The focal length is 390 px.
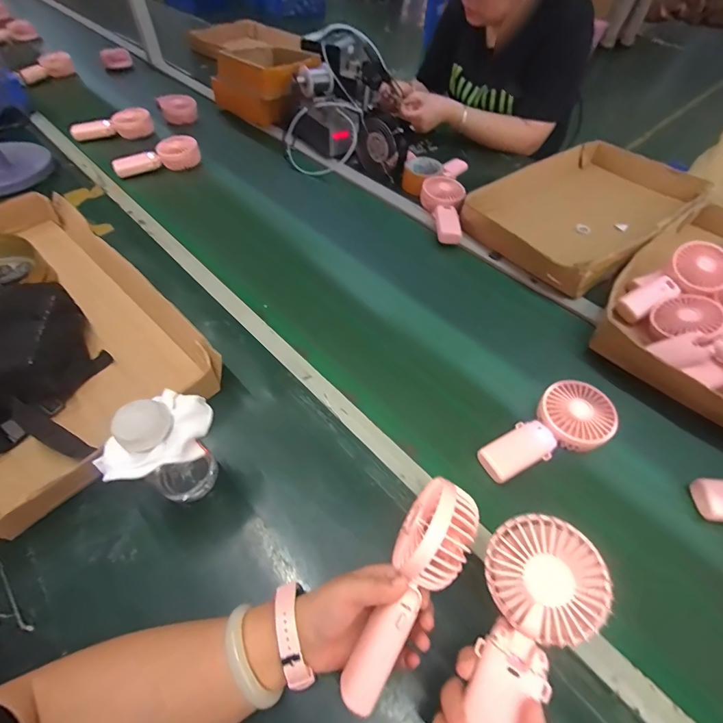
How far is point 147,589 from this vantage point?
38.8 cm

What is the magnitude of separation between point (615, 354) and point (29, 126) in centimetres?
123.3

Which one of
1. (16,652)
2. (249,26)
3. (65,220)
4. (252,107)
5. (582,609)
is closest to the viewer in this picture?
(582,609)

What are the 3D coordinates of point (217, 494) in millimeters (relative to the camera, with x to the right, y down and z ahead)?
(-166, 154, 445)

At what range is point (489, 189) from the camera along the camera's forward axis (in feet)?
2.595

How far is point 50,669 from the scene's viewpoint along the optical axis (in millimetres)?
298

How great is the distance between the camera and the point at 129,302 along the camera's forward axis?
0.580 meters

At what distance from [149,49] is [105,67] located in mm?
198

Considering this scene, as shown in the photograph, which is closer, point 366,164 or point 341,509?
point 341,509

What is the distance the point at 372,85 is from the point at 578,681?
105.3cm

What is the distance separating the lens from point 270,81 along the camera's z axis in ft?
3.090

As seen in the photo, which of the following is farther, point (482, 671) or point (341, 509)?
point (341, 509)

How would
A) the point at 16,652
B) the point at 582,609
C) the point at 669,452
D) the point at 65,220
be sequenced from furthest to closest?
the point at 65,220
the point at 669,452
the point at 16,652
the point at 582,609

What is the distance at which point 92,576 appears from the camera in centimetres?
39.1

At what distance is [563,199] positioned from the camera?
823 mm

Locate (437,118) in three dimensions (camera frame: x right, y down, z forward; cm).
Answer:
(18.6, -59.7, 94.9)

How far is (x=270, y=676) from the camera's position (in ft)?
0.997

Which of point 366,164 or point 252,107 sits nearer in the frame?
point 366,164

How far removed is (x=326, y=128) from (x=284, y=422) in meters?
0.754

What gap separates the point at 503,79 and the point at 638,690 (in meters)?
1.202

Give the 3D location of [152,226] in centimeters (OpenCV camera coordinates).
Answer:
(-40.0, -25.7, 73.8)

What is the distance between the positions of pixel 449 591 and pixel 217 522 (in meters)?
0.263

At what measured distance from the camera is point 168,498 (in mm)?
426
